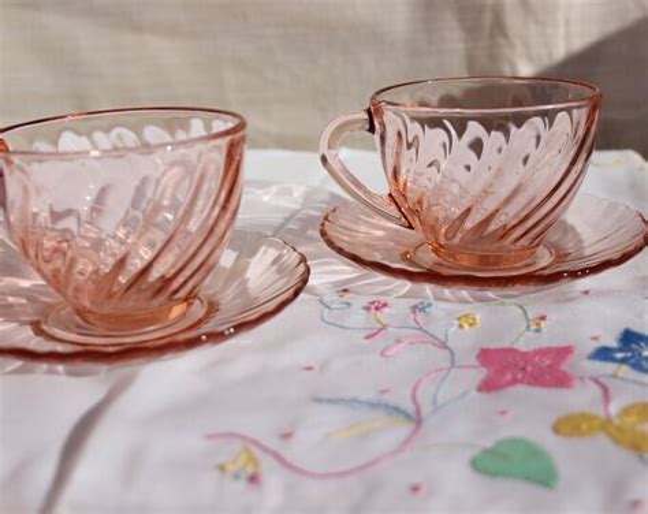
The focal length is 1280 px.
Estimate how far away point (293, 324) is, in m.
0.440
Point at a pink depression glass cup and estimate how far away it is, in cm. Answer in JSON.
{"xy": [476, 163], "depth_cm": 48.8}
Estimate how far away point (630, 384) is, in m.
0.388
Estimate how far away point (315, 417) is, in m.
0.380
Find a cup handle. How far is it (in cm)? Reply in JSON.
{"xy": [346, 175], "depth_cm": 50.4}
